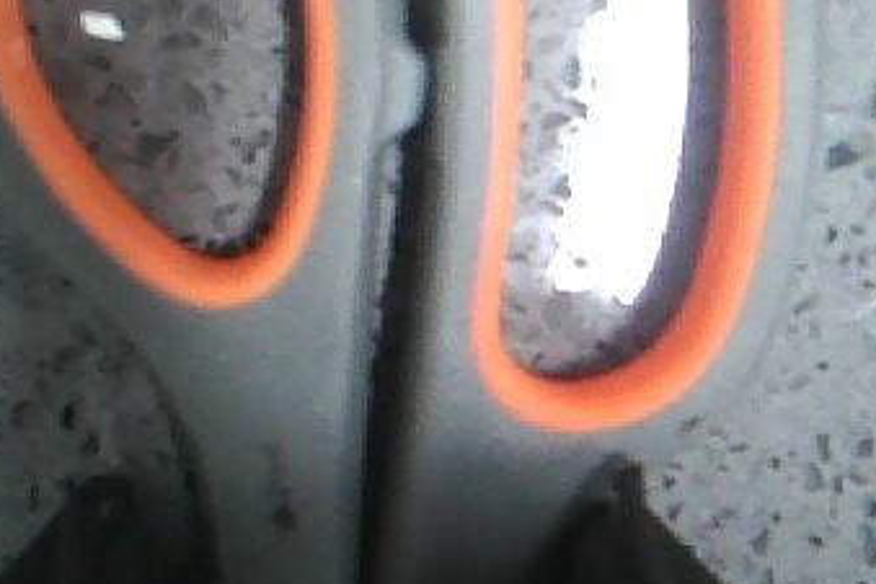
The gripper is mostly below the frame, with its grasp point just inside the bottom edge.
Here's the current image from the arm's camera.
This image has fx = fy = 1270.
Input: How far apart are the fingertips and the scissors @ (386,525)? In inches, please.
Output: 0.2 in
